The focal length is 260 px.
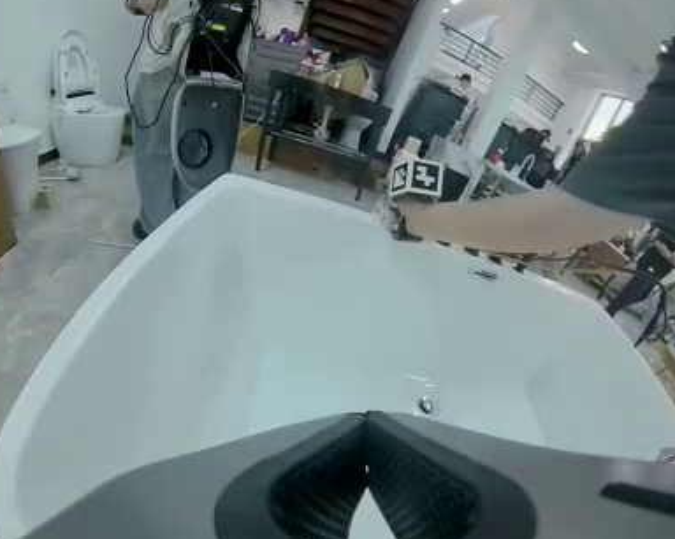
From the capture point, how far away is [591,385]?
2.280ft

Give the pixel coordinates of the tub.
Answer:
[72, 359]

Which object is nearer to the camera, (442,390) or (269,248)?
(269,248)

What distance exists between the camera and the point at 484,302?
721 mm

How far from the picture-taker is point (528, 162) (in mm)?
2588

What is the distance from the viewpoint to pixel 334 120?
101.24 inches

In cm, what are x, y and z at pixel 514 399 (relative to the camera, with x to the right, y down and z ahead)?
(73.6, 54.6, 88.9)

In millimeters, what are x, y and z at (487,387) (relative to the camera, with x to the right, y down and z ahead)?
(581, 458, 871)

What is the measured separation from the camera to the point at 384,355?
0.81m

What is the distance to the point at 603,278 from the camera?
318.3 cm

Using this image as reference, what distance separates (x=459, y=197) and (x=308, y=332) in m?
2.14

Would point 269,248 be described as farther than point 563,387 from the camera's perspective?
No

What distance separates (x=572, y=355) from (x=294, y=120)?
113.37 inches

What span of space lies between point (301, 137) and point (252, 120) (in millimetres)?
667

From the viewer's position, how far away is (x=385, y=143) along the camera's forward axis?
2.64 meters

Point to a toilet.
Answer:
[85,113]

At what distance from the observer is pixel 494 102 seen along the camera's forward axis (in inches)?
83.61

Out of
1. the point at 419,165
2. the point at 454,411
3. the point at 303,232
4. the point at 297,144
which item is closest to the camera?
the point at 419,165

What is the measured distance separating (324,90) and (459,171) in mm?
1320
